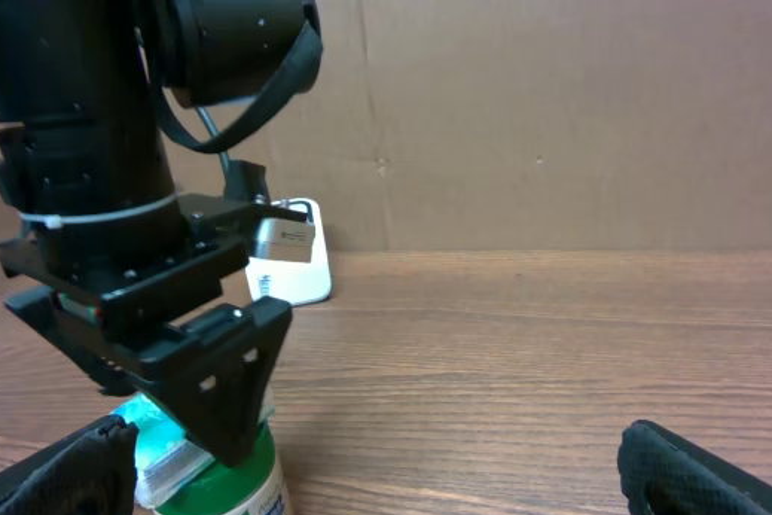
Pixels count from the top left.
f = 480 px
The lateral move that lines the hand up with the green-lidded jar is 7 centimeters to the left.
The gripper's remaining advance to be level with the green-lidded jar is 9 centimeters.
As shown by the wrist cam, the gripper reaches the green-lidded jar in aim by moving down.
